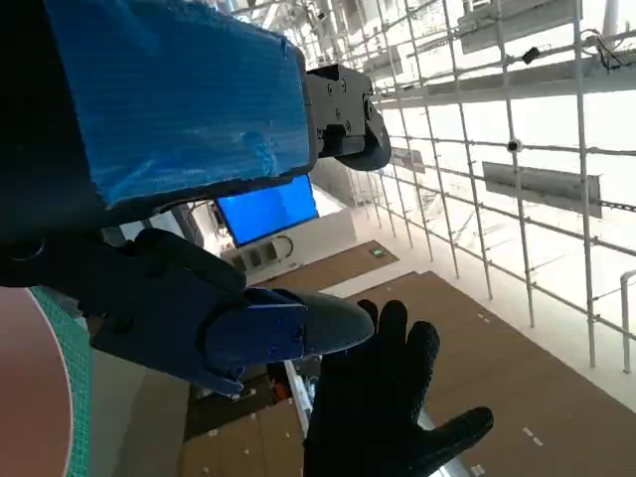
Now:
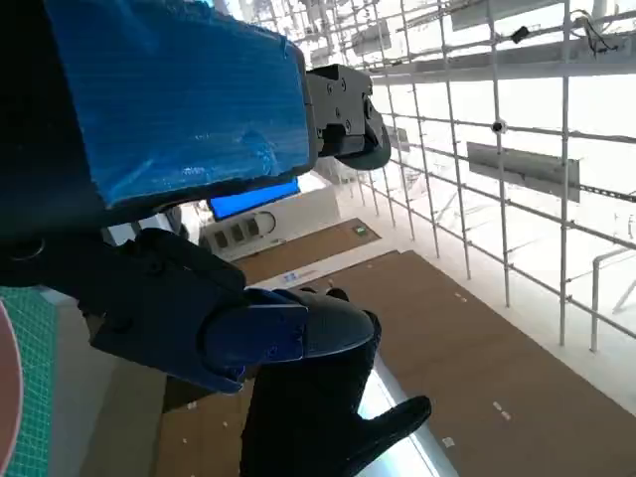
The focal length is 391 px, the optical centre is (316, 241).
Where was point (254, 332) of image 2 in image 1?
on the gripper
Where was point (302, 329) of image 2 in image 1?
on the gripper
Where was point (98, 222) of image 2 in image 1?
on the gripper
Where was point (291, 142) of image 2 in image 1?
on the gripper
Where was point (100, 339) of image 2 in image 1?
on the gripper
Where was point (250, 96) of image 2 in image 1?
on the gripper
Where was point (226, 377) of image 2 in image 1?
on the gripper
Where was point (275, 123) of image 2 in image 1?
on the gripper
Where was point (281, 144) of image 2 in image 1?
on the gripper
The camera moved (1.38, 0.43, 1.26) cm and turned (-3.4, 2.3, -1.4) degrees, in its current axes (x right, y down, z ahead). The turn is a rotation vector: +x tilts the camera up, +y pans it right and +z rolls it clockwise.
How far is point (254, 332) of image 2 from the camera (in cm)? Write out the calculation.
In image 1: it moves with the camera, so can't triangulate
Depth ≈ 8.0 cm
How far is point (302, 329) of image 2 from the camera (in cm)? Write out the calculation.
In image 1: it moves with the camera, so can't triangulate
Depth ≈ 8.8 cm
